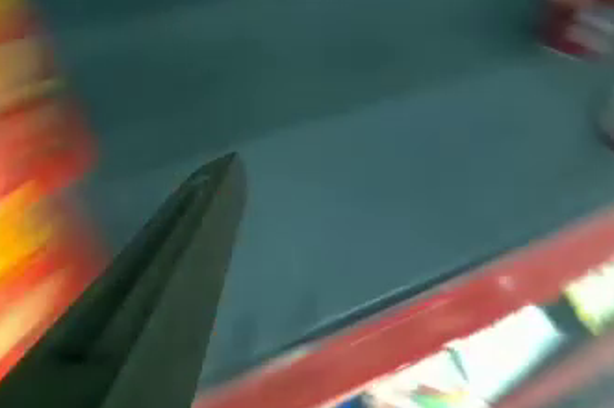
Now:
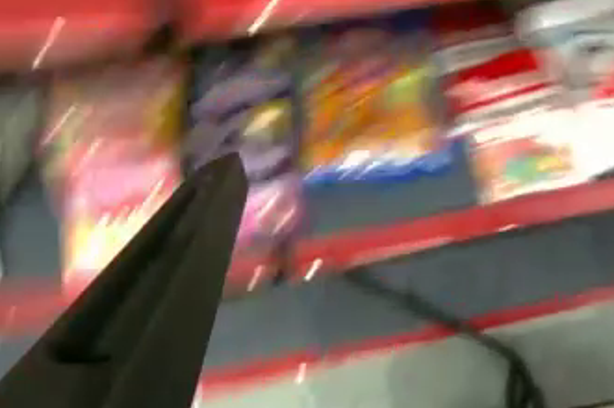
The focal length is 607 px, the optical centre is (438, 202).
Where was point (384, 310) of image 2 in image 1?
out of view
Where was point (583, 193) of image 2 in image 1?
out of view
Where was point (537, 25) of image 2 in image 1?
hidden
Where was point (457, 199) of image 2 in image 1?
out of view
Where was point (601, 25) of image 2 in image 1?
hidden
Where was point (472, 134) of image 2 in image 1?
[360, 394]
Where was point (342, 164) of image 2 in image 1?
out of view
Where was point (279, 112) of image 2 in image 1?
out of view
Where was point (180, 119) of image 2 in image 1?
out of view
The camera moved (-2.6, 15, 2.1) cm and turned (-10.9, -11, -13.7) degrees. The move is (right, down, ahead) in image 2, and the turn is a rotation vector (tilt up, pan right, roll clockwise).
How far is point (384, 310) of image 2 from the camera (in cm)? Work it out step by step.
Match in image 1: out of view, so can't triangulate
Estimated depth ≈ 100.3 cm
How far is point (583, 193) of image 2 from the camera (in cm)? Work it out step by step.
Match in image 1: out of view, so can't triangulate
Estimated depth ≈ 70.7 cm
